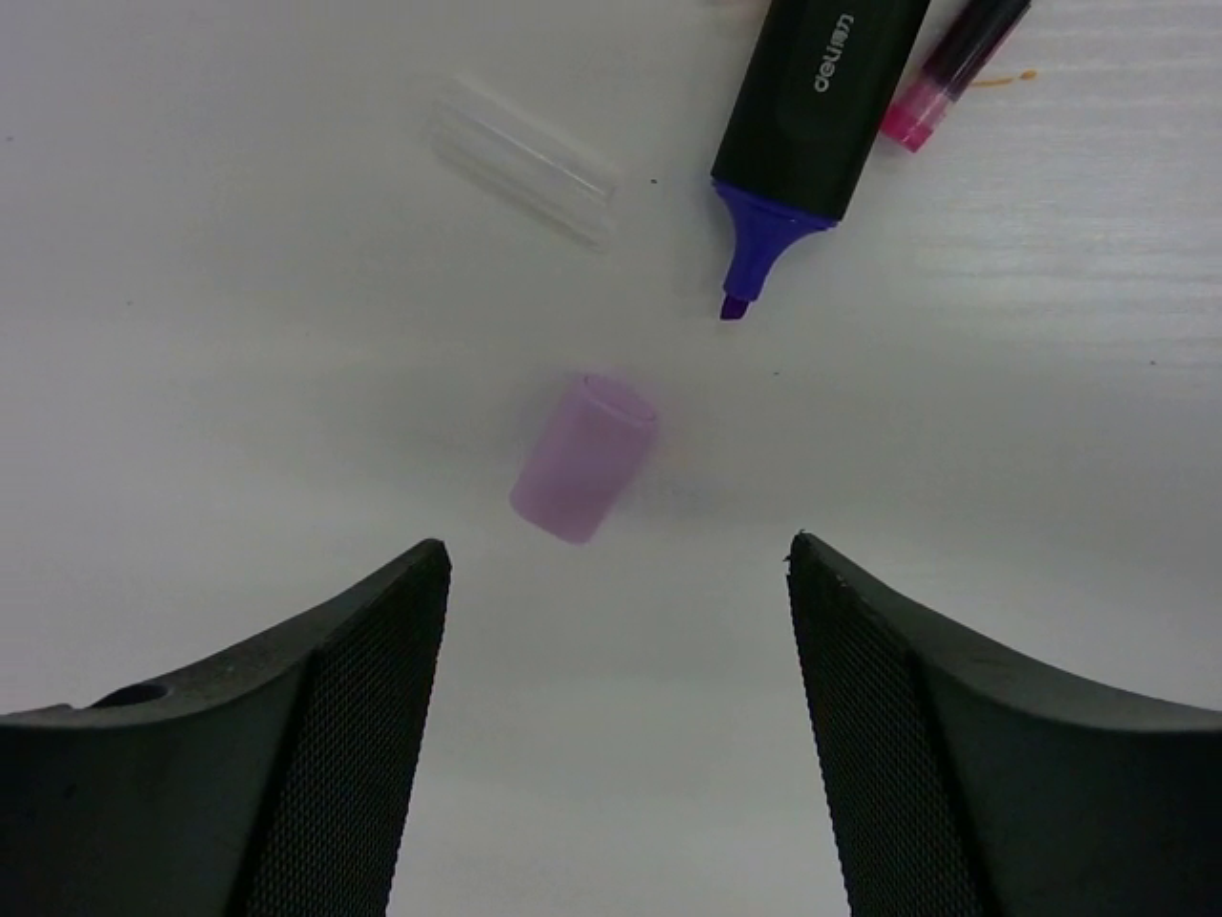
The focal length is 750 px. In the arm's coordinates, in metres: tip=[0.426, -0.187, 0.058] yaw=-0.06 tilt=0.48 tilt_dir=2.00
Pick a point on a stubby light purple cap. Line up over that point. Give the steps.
Stubby light purple cap: at (600, 434)
Spot straight below the gripper: (657, 458)
Offset right in the picture ~ -0.011 m
Offset up in the picture ~ 0.011 m
Picture right, in the arm's axes = (cos(yaw), sin(yaw)) = (cos(-0.06), sin(-0.06)) = (0.998, -0.060)
Picture up, in the arm's axes = (-sin(yaw), cos(yaw)) = (0.060, 0.998)
Move = offset right * picture right + offset up * picture up = -0.011 * (0.998, -0.060) + 0.011 * (0.060, 0.998) = (-0.010, 0.012) m
Target = tip + move = (0.426, -0.187) + (-0.010, 0.012) = (0.416, -0.175) m
Length of the move = sqrt((-0.010)**2 + 0.012**2) = 0.016 m
Lined up to begin with (within 0.02 m)? 0.016 < 0.02, so yes
